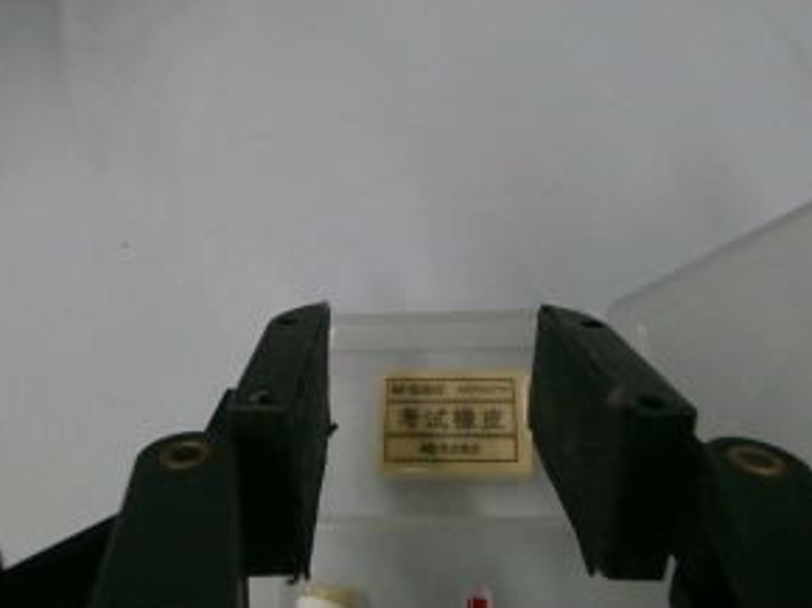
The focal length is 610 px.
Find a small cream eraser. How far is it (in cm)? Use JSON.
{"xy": [452, 410], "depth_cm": 12.8}
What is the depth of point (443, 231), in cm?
16.0
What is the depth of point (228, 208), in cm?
16.9
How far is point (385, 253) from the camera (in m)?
0.160
